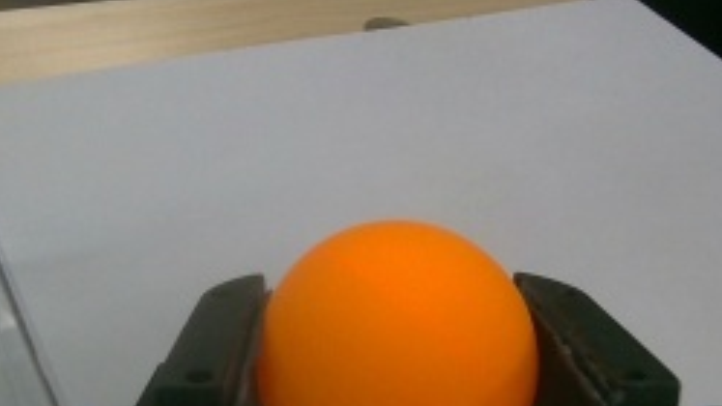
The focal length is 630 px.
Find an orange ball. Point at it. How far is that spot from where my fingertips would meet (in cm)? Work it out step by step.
Where the fingertips would meet: pixel (381, 328), depth ≈ 11.4 cm
Orange ball: pixel (398, 349), depth ≈ 6.9 cm
Ahead = object depth - fingertip depth = 6.9 - 11.4 = -4.5 cm
Right of the fingertips ≈ -0.2 cm
Down from the fingertips ≈ -0.1 cm
Straight-line distance = sqrt(ahead^2 + right^2 + down^2) = sqrt((-4.5)^2 + (-0.2)^2 + (-0.1)^2) = 4.5 cm
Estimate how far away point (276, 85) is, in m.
0.357
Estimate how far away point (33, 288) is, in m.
0.242
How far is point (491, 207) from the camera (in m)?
0.332
